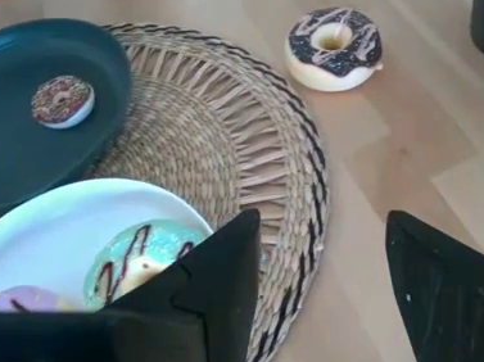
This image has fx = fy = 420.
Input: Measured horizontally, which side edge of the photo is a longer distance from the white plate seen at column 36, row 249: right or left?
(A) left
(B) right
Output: B
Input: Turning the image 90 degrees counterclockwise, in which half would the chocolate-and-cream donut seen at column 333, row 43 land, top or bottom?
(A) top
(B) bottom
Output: A
